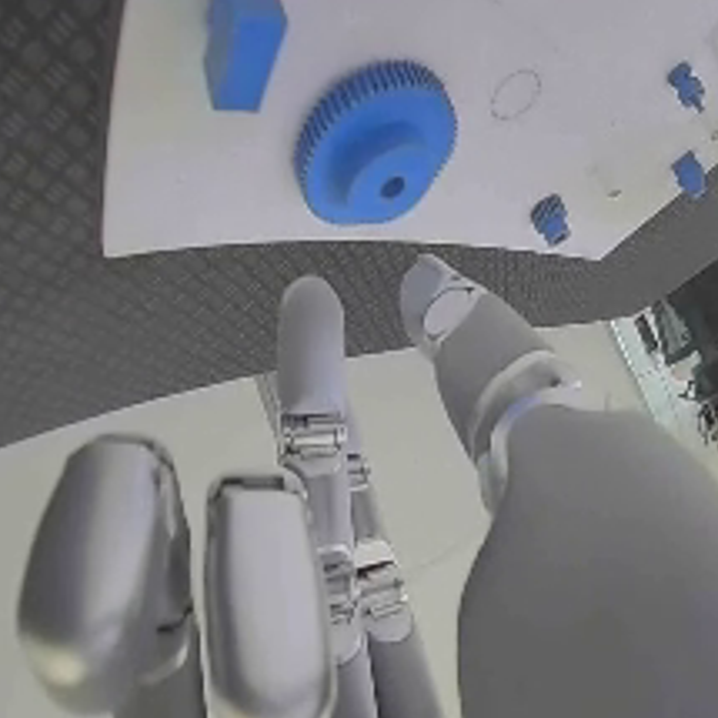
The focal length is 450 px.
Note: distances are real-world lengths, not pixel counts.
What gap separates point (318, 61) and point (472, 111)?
7.3cm

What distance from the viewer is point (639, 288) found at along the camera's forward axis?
560mm

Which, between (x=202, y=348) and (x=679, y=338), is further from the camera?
(x=679, y=338)

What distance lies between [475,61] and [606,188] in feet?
0.563

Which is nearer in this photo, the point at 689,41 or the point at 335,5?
the point at 335,5

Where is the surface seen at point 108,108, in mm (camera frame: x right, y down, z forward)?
(-76, -62, 123)

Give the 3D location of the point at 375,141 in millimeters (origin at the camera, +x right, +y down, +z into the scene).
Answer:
(4, -59, 151)

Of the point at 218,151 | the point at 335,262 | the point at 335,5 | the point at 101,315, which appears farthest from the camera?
the point at 335,262

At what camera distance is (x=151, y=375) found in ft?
0.821

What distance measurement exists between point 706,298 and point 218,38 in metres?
2.169

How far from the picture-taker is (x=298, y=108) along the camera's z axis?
0.491ft

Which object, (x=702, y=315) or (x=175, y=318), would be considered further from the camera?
(x=702, y=315)

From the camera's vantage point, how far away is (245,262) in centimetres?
21.2

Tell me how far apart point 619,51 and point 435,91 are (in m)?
0.092

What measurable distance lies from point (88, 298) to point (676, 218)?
0.467 meters

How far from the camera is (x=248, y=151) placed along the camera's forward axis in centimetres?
15.8

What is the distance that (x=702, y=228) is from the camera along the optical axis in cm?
42.1

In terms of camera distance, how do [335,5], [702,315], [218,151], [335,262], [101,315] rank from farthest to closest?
[702,315] > [335,262] > [101,315] > [218,151] > [335,5]

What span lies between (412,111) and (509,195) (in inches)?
4.54

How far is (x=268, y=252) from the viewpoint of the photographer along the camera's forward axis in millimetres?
213

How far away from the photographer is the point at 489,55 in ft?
0.507

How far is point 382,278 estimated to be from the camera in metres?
0.281

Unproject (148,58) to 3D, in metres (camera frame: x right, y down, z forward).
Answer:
(-0.059, -0.067, 0.114)
